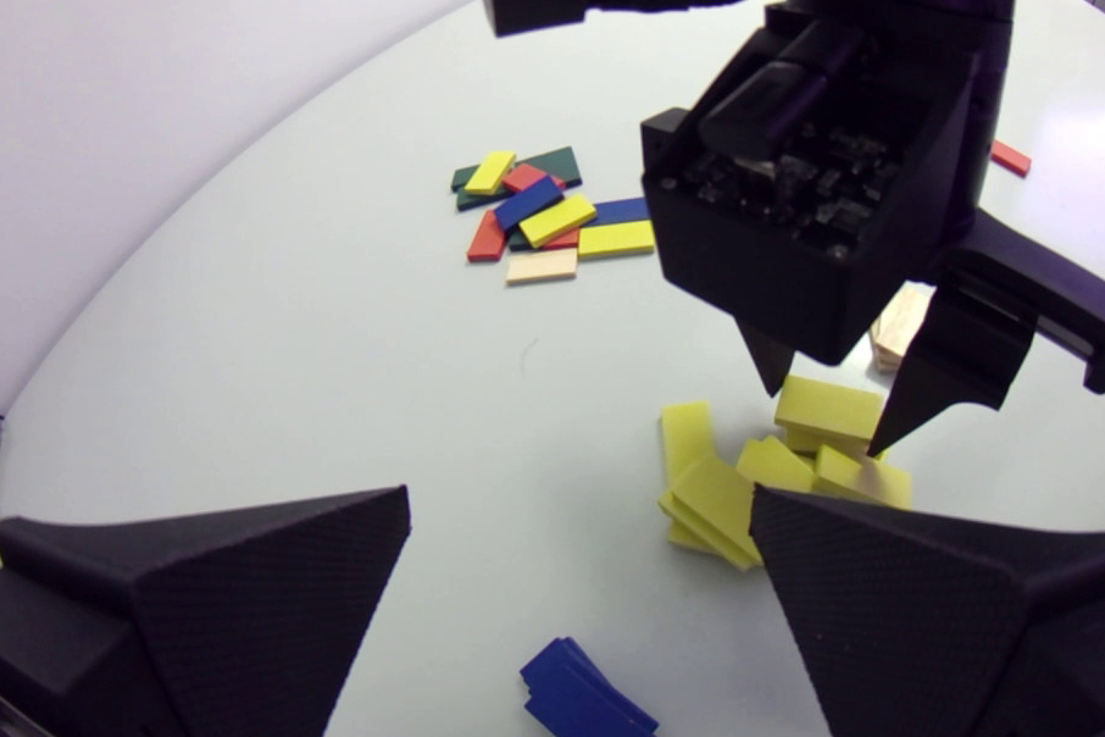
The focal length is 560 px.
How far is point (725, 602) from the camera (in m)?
0.190
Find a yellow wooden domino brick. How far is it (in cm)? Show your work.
Position in the image: (570, 212)
Edge pixels: (526, 237), (588, 202)
Apparent size = √((588 - 526)² + (237 - 202)²) = 71 px
True size ≈ 4.2 cm
Depth = focal length · true size / apparent size = 560 · 4.2 / 71 = 33.1 cm
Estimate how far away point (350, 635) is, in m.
0.079
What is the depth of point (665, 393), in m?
0.248
